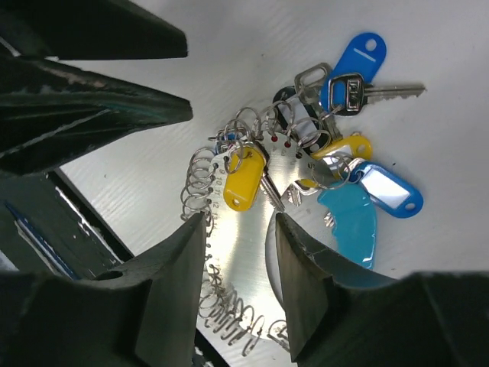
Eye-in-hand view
Sharing only one half of the picture, left or right, which half would mostly show the yellow key at [355, 145]?
=> Right
Which side of the yellow key at [355, 145] would you tap to send it toward the middle of the picture, right or left?
=> Right
